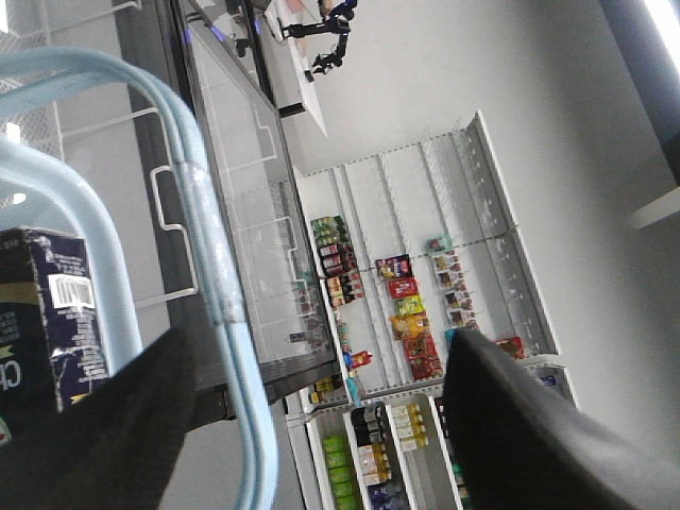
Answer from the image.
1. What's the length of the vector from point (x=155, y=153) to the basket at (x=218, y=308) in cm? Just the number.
78.2
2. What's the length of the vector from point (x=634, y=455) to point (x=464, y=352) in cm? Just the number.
3.8
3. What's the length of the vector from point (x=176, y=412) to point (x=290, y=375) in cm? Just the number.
109.1
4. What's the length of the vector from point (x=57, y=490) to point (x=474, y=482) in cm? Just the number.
7.5
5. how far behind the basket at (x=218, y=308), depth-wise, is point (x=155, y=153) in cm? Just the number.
72.2
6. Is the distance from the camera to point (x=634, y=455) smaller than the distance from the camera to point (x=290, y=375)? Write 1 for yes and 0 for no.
1
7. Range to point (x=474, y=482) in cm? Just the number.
10.3
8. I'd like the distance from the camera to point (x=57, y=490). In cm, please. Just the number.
6.0
